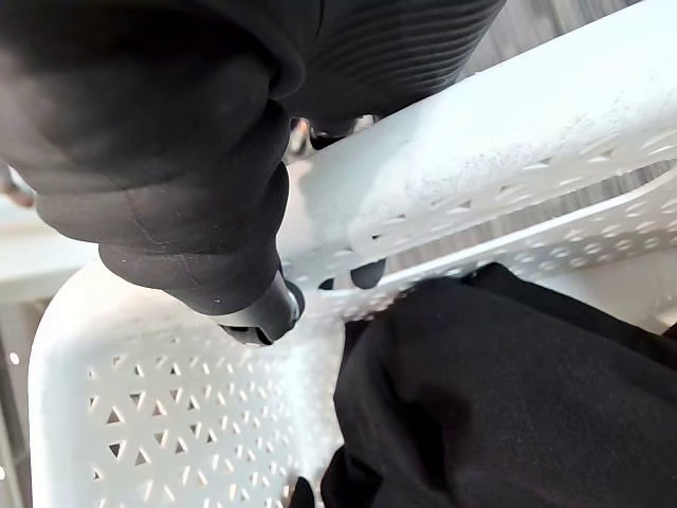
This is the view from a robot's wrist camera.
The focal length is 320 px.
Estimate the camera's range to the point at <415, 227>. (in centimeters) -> The point at <415, 227> sits about 10.0 centimetres away.
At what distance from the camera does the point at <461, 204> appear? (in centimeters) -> The point at <461, 204> sits about 9.2 centimetres away.
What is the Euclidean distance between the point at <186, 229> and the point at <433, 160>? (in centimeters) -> Straight line: 6.3 centimetres.
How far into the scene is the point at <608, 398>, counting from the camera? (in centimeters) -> Maybe 10.9 centimetres.
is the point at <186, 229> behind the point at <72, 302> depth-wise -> No.
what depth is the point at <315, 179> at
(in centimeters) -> The point at <315, 179> sits about 9.4 centimetres away.
